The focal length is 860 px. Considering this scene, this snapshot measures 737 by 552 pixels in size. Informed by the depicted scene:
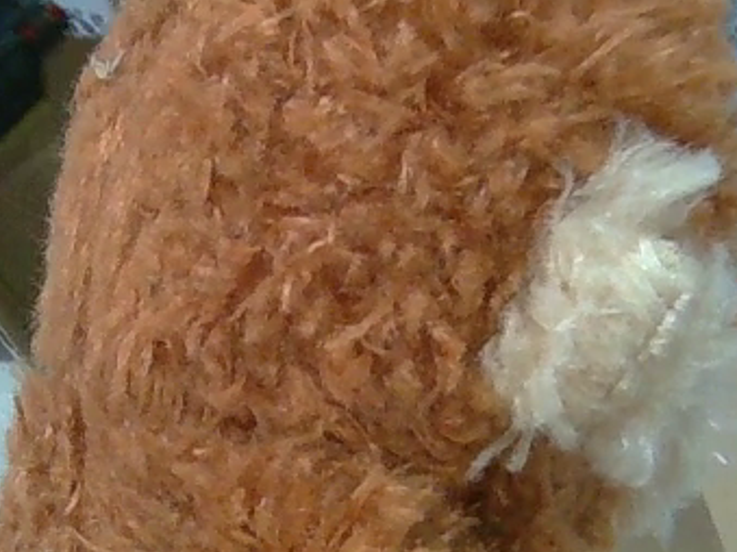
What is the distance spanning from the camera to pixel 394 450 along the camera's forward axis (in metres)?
0.084

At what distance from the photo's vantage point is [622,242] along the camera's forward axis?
87mm

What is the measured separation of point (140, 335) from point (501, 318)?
1.45 inches

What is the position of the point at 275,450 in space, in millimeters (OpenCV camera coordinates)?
(-9, 17, 82)

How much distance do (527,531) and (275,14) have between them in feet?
0.199

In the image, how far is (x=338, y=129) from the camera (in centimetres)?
8.6

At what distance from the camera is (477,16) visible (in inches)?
3.48

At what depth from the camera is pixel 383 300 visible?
8.3 cm

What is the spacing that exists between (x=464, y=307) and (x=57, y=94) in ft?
1.180

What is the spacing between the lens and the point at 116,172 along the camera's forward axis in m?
0.096

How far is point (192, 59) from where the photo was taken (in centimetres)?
9.1

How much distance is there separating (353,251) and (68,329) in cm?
3.8

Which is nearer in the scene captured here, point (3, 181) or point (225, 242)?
point (225, 242)

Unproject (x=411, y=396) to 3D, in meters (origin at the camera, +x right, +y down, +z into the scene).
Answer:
(0.004, 0.012, 0.082)

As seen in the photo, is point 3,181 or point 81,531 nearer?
point 81,531

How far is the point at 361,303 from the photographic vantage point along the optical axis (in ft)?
0.273
